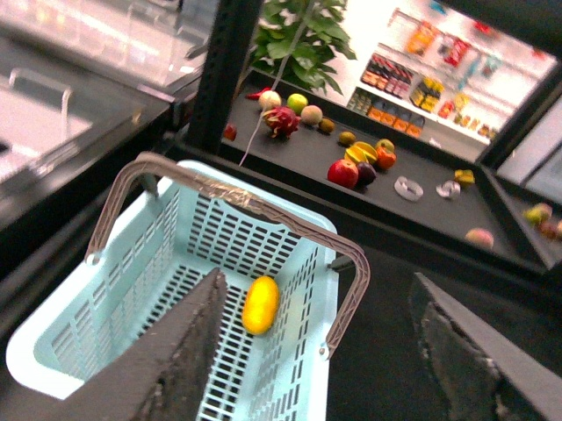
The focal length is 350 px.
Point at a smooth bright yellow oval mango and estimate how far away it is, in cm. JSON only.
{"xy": [260, 303], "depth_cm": 59.4}
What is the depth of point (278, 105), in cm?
134.3
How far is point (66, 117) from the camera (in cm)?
72.8
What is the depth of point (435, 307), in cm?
8.3
